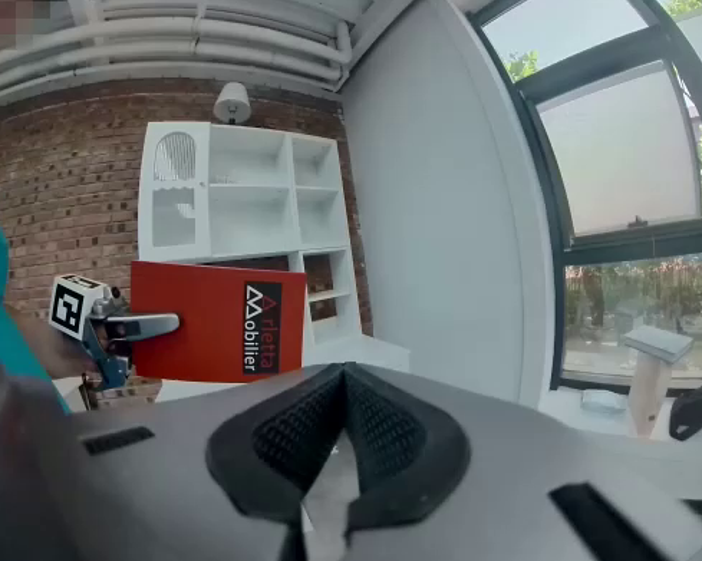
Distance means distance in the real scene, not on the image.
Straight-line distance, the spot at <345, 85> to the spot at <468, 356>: 85 in.
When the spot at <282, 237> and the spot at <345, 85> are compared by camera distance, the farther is the spot at <345, 85>.
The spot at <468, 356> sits 41 in from the camera.
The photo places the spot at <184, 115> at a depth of 36 in.
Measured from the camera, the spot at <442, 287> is 43 in away.
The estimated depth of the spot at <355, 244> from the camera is 62 in.
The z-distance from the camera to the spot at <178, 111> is 35 in.
